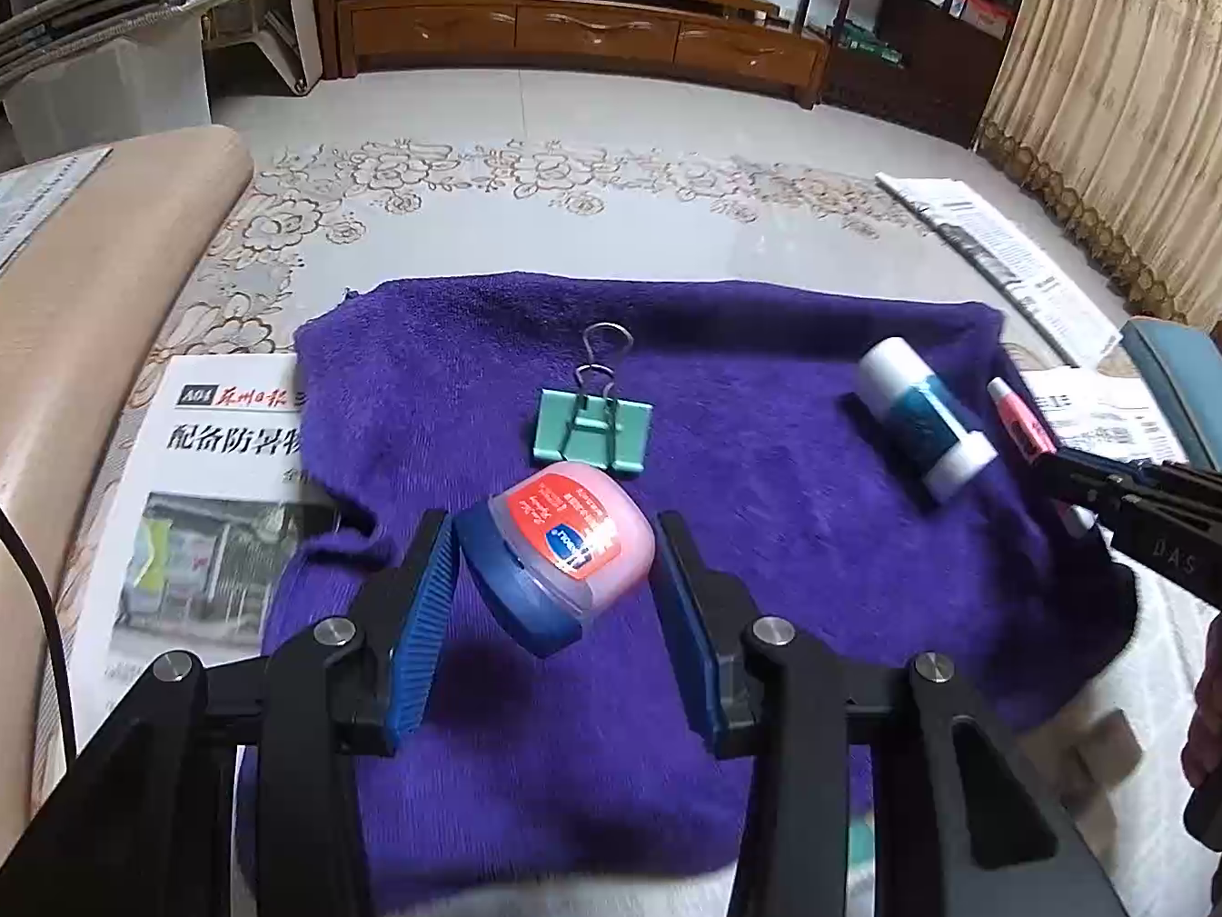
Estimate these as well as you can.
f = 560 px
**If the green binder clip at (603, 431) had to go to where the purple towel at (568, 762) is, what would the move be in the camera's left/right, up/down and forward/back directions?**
Left 1.4 centimeters, down 9.5 centimeters, back 6.8 centimeters

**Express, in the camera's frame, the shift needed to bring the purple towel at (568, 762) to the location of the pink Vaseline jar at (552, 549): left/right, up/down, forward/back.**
Left 0.5 centimeters, up 8.0 centimeters, back 3.2 centimeters

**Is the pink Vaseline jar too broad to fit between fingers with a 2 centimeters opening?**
Yes

